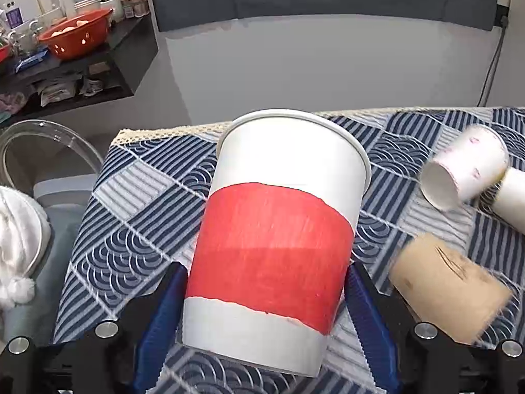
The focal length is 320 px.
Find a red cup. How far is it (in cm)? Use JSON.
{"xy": [273, 249], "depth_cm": 10.0}
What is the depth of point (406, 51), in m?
0.91
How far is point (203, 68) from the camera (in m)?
0.94
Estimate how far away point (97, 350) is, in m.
0.06
